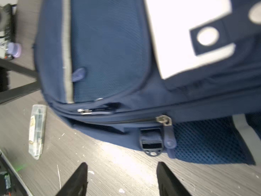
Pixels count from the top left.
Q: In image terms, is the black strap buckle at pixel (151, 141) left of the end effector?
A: no
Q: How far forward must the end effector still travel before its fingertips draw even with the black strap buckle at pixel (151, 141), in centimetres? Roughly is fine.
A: 5 centimetres more.
